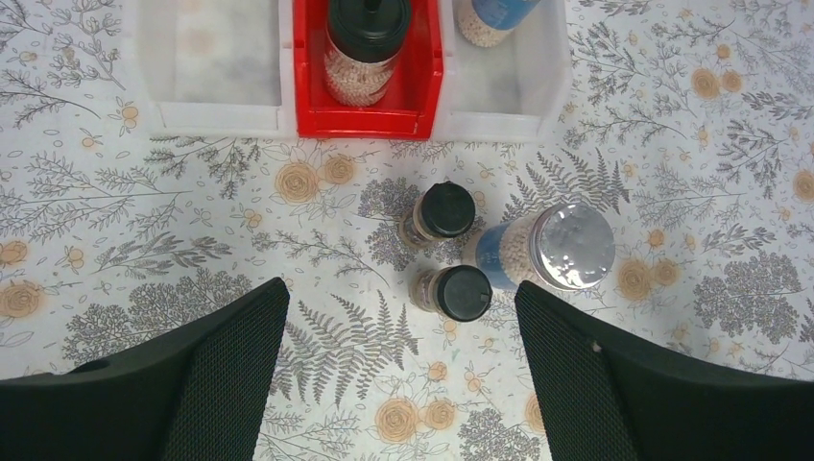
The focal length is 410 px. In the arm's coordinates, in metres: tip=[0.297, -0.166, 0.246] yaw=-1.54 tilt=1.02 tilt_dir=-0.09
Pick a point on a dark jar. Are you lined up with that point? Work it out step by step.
Dark jar: pixel (439, 220)
Where the gripper would land if lowered straight down: (353, 290)
Gap right in the picture ≈ 0.053 m
Gap up in the picture ≈ 0.049 m
Picture right, in the arm's axes = (cos(yaw), sin(yaw)) = (cos(-1.54), sin(-1.54)) = (0.031, -1.000)
Picture up, in the arm's axes = (-sin(yaw), cos(yaw)) = (1.000, 0.031)
Move = gap right · picture right + gap up · picture up = 0.053 · (0.031, -1.000) + 0.049 · (1.000, 0.031) = (0.051, -0.051) m
Target = tip + move = (0.297, -0.166) + (0.051, -0.051) = (0.348, -0.217) m
Distance to move = √(0.051² + (-0.051)²) = 0.072 m
Lined up (within 0.02 m)? 0.072 ≥ 0.02, so no
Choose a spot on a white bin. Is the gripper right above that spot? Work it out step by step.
White bin: pixel (507, 81)
Where the gripper would land if lowered straight down: (353, 290)
Gap right in the picture ≈ 0.158 m
Gap up in the picture ≈ 0.223 m
Picture right, in the arm's axes = (cos(yaw), sin(yaw)) = (cos(-1.54), sin(-1.54)) = (0.031, -1.000)
Picture up, in the arm's axes = (-sin(yaw), cos(yaw)) = (1.000, 0.031)
Move = gap right · picture right + gap up · picture up = 0.158 · (0.031, -1.000) + 0.223 · (1.000, 0.031) = (0.228, -0.151) m
Target = tip + move = (0.297, -0.166) + (0.228, -0.151) = (0.525, -0.317) m
Distance to move = √(0.228² + (-0.151)²) = 0.273 m
Lined up (within 0.02 m)? 0.273 ≥ 0.02, so no
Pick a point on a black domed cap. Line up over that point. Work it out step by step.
Black domed cap: pixel (369, 23)
Where the gripper would land if lowered straight down: (353, 290)
Gap right in the picture ≈ -0.002 m
Gap up in the picture ≈ 0.190 m
Picture right, in the arm's axes = (cos(yaw), sin(yaw)) = (cos(-1.54), sin(-1.54)) = (0.031, -1.000)
Picture up, in the arm's axes = (-sin(yaw), cos(yaw)) = (1.000, 0.031)
Move = gap right · picture right + gap up · picture up = -0.002 · (0.031, -1.000) + 0.190 · (1.000, 0.031) = (0.190, 0.008) m
Target = tip + move = (0.297, -0.166) + (0.190, 0.008) = (0.487, -0.158) m
Distance to move = √(0.190² + 0.008²) = 0.190 m
Lined up before the move (within 0.02 m)? 0.190 ≥ 0.02, so no
